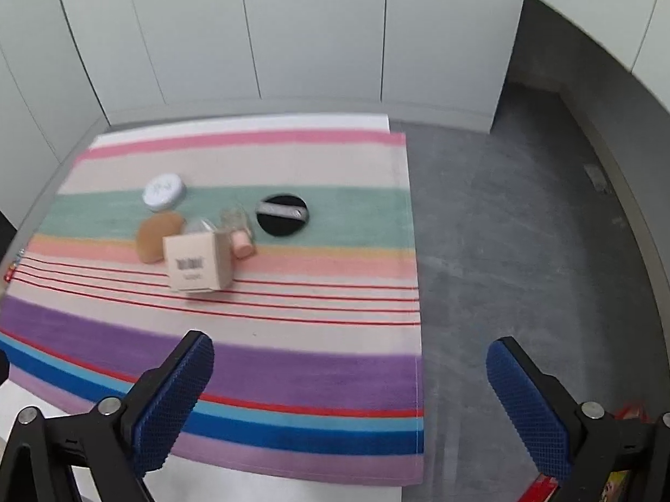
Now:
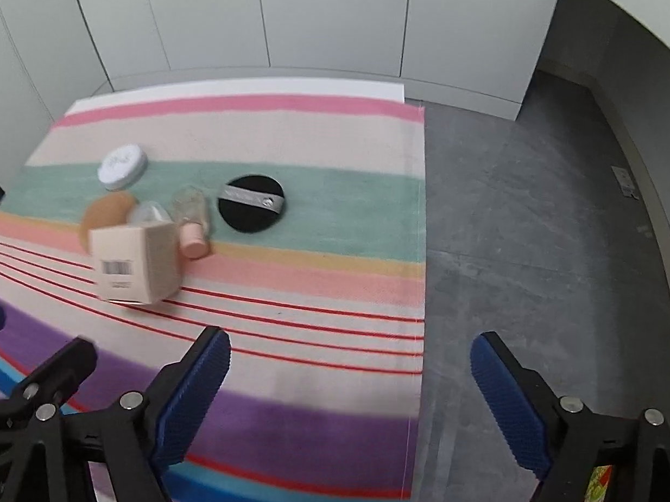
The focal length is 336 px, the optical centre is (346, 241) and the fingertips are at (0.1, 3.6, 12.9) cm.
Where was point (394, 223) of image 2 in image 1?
[390, 222]
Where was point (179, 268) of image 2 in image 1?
[232, 266]
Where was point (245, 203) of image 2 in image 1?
[279, 215]
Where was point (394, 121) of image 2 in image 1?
[383, 146]
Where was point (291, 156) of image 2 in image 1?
[306, 178]
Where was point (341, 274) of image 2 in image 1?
[355, 260]
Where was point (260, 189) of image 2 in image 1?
[289, 204]
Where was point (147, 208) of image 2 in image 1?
[198, 222]
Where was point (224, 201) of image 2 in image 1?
[261, 215]
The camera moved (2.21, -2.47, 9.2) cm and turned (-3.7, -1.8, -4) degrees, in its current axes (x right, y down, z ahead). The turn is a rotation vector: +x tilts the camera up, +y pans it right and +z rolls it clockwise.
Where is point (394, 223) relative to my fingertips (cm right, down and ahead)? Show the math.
Same point in image 1: (390, 222)
Lens distortion: small
Corrected for the turn = (390, 222) rotated by (3.7, 1.8, 4) degrees = (403, 204)
Shift in y = 204 - 223 = -19 px
Pixels from centre = 204 - 241 = -37 px
Depth = (focal length * move down - pixels from centre * move ahead) / shift = (336 * (-2.47) - (-37) * 9.2) / (-19) = (-829.92 - (-340.4)) / (-19) = -489.52 / (-19) = 25.8 cm
Right of the camera = (x - centre x) * depth / focal length = (394 - 346) * 25.8 / 336 = 3.7 cm
Down from the camera = (y - centre y) * depth / focal length = (223 - 241) * 25.8 / 336 = -1.4 cm
From the fingertips = (right, down, depth) - fingertips = (3.7, -1.4, 25.8) - (0.1, 3.6, 12.9) = (3.6, -5.0, 12.9) cm
Would closing now pinch that exact spot? no
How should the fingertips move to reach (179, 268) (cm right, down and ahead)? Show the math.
Same point in image 1: (232, 266)
Lens distortion: too large to triangulate
Estimated depth ~ 24.0 cm
Right of the camera ~ -13.2 cm
Down from the camera ~ 2.1 cm
From the fingertips = (right, down, depth) - fingertips = (-13.2, 2.1, 24.0) - (0.1, 3.6, 12.9) = (-13.3, -1.5, 11.1) cm
Would closing now pinch that exact spot? no
